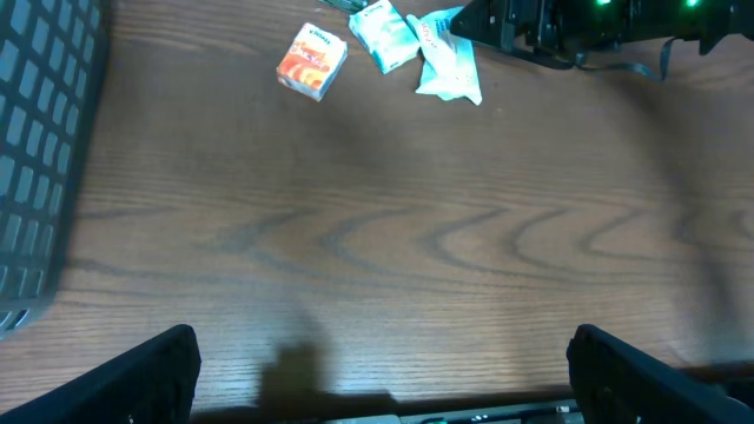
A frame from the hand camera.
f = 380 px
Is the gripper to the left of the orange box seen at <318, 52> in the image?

nope

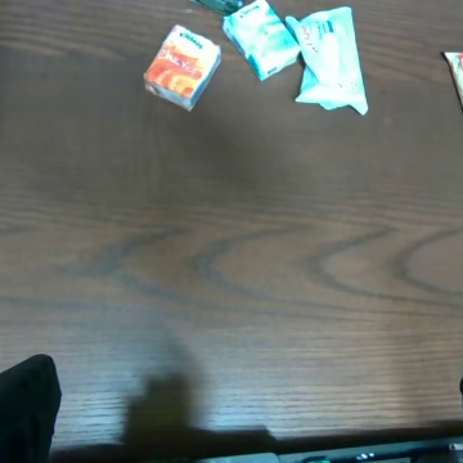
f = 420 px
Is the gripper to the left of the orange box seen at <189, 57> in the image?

nope

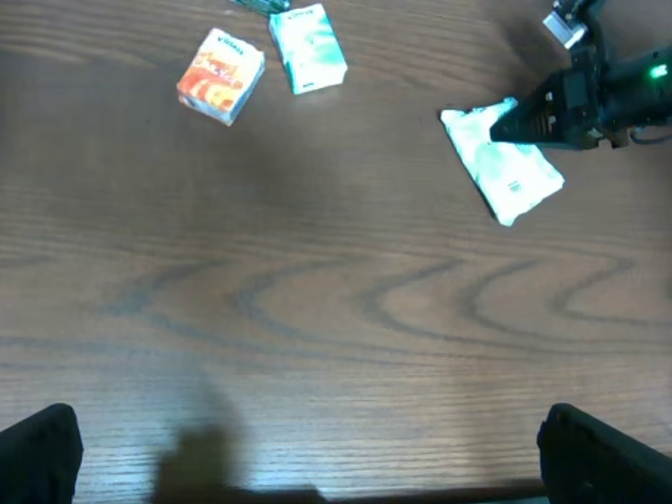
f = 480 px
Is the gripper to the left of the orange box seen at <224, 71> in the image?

nope

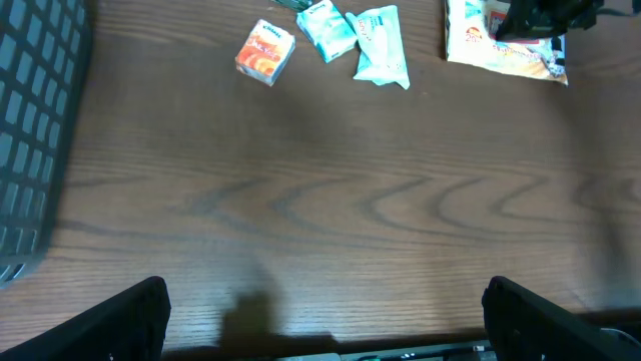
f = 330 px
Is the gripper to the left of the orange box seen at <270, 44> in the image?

nope

